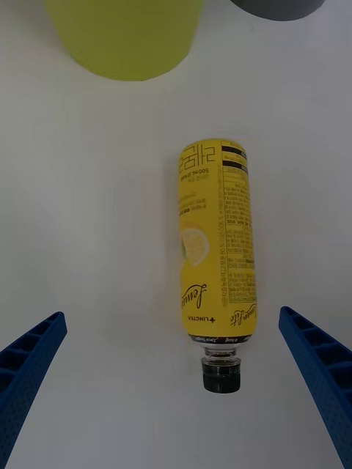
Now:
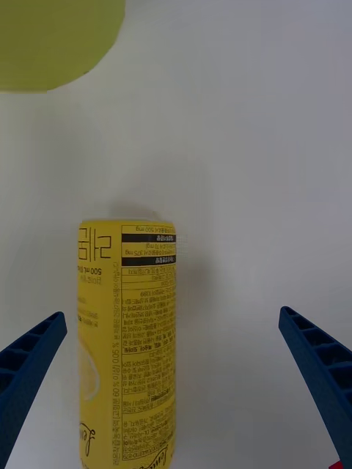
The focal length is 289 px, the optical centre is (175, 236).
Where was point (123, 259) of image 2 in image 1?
[223, 161]
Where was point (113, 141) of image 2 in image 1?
[188, 114]
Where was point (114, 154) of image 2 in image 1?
[189, 122]
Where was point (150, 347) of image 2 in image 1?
[243, 223]
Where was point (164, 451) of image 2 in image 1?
[255, 306]
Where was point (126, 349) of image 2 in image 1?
[228, 221]
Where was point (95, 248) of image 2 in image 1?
[202, 156]
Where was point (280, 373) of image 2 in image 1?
[322, 275]
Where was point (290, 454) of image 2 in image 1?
[338, 339]
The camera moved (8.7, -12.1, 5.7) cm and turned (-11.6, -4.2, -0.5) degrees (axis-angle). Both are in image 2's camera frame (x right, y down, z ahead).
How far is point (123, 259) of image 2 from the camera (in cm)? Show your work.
Same point in image 1: (223, 161)
Lens distortion: small
Without the rotation = (223, 161) rotated by (11.6, 4.2, 0.5) degrees = (251, 93)
Disparity in y = 93 - 259 = -166 px
Pixels from centre = 93 - 236 = -143 px
Depth = (focal length * move down - pixels from centre * move ahead) / disparity = (289 * (-12.1) - (-143) * 5.7) / (-166) = (-3496.9 - (-815.1)) / (-166) = -2681.8 / (-166) = 16.2 cm
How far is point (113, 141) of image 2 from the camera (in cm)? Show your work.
Same point in image 1: (188, 114)
Lens distortion: small
Without the rotation = (188, 114) rotated by (11.6, 4.2, 0.5) degrees = (214, 37)
Disparity in y = 37 - 141 = -104 px
Pixels from centre = 37 - 236 = -199 px
Depth = (focal length * move down - pixels from centre * move ahead) / disparity = (289 * (-12.1) - (-199) * 5.7) / (-104) = (-3496.9 - (-1134.3)) / (-104) = -2362.6 / (-104) = 22.7 cm
